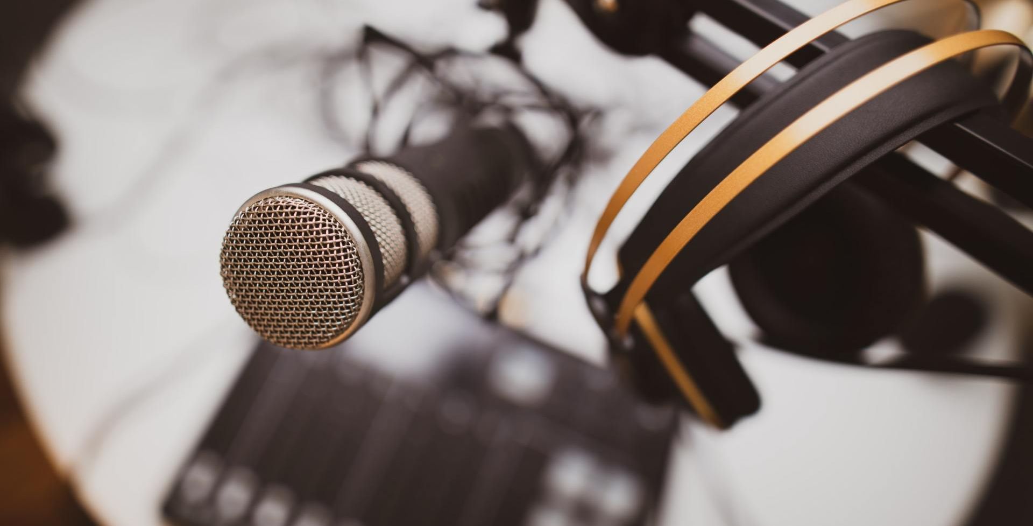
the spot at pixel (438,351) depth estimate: 0.461 meters
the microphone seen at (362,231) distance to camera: 0.228 meters
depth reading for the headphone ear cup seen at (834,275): 0.332 meters
